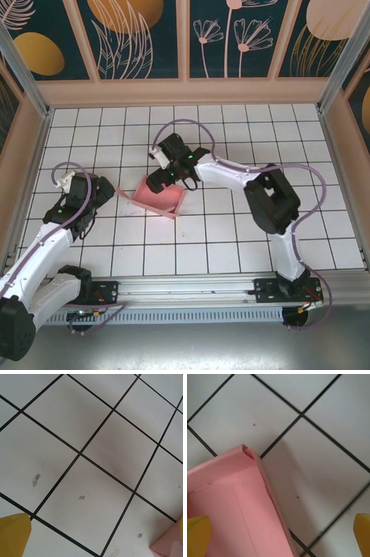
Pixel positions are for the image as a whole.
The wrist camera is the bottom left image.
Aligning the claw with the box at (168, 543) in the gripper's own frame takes 3 in right and 4 in down.
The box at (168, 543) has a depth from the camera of 8 in.
